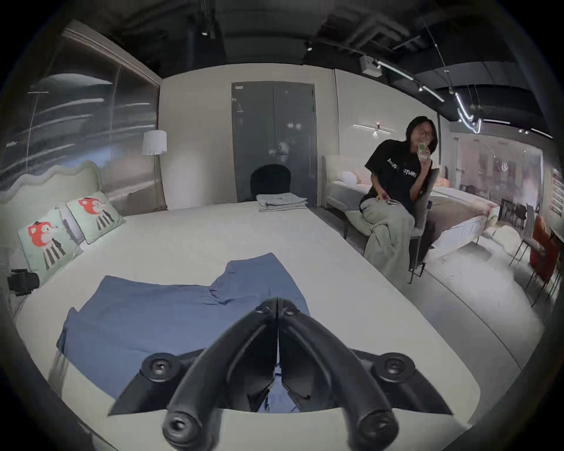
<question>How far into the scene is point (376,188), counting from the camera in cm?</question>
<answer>98.9</answer>
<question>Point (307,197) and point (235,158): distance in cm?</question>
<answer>143.7</answer>
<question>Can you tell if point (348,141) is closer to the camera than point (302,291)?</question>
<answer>No</answer>
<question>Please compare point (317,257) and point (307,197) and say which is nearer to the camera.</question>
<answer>point (317,257)</answer>
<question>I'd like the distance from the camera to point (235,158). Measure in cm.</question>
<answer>253.3</answer>
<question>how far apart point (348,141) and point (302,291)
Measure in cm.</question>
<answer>313.5</answer>
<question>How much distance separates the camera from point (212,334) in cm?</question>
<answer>25.1</answer>
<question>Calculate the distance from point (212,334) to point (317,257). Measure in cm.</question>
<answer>37.1</answer>
